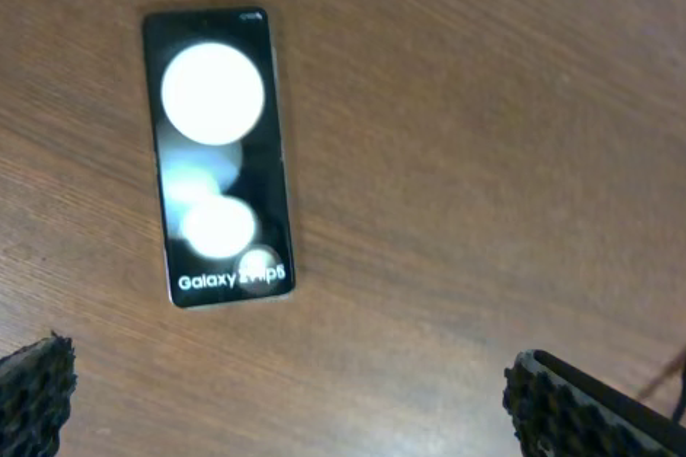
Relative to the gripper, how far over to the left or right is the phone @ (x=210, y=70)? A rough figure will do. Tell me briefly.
Looks like 2 inches to the left.
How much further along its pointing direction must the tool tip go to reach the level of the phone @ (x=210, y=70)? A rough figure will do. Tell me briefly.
About 8 inches along the axis.
